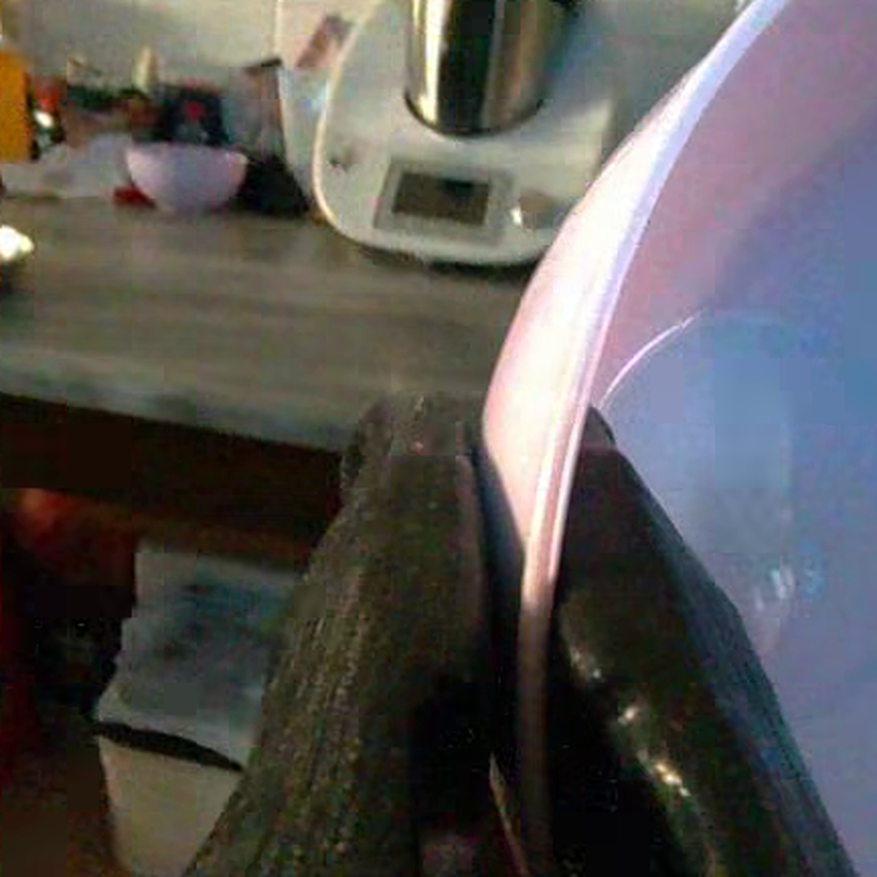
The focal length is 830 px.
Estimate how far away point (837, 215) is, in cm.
12.6
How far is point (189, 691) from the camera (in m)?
0.87
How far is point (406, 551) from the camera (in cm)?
6.3
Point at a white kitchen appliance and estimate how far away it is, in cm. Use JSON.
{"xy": [483, 199], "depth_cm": 78.6}
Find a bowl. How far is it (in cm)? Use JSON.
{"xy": [191, 179], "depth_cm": 90.2}
